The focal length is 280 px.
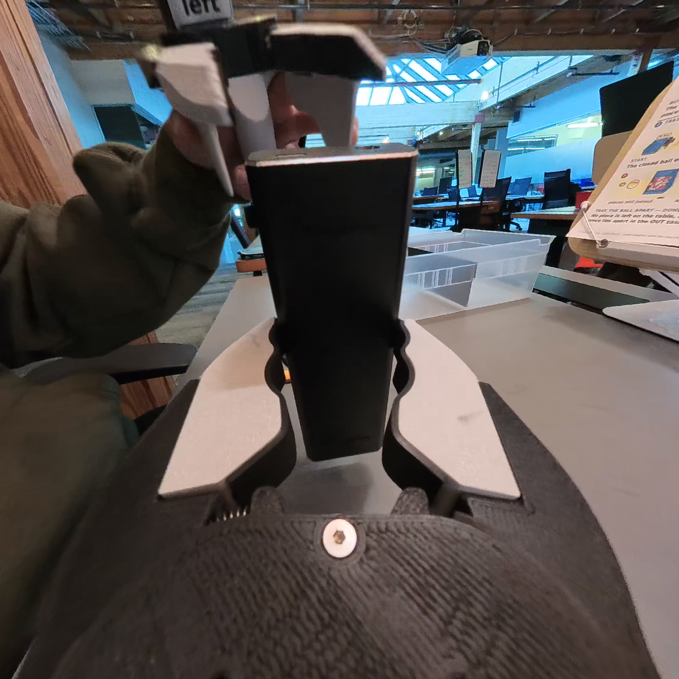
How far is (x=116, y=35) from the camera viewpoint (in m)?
3.72

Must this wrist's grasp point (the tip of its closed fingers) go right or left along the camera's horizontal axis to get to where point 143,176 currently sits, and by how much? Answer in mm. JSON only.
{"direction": "left", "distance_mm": 157}

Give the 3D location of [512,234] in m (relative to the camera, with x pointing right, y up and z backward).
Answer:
(0.309, 0.188, -0.510)

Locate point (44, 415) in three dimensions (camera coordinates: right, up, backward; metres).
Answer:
(-0.246, -0.064, -0.238)

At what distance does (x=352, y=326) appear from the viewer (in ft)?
0.38

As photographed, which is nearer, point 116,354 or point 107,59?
point 116,354

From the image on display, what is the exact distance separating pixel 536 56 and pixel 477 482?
7427mm

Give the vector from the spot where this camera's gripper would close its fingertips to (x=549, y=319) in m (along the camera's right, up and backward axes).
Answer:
(0.305, 0.021, -0.270)

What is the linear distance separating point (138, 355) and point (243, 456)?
45.4 cm

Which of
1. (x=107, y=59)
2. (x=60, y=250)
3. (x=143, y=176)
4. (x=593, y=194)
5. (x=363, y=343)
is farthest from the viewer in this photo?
(x=107, y=59)

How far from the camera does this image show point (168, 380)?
0.97 meters

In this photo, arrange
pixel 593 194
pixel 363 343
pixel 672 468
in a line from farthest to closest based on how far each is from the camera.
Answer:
pixel 593 194 → pixel 672 468 → pixel 363 343

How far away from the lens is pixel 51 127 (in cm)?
63.5

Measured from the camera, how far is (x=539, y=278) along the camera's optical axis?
0.60 meters

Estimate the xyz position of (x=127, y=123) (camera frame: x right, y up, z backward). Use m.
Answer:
(-3.290, 3.344, -4.413)

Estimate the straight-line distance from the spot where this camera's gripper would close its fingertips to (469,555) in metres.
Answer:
0.11

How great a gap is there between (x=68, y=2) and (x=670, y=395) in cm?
623.7

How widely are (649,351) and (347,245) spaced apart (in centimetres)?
41.0

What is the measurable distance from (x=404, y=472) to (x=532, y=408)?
0.23 metres

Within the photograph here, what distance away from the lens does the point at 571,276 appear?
1.947 ft

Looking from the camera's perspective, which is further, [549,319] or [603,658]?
[549,319]

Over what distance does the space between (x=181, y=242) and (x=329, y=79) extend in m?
0.18

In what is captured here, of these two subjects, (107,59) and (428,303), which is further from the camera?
(107,59)

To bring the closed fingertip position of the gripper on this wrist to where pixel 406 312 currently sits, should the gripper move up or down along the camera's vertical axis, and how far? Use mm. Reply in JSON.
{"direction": "up", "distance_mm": 33}

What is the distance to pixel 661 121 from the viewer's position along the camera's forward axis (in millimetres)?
342

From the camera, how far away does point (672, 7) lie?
441.9 cm

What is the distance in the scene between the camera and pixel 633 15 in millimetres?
4530
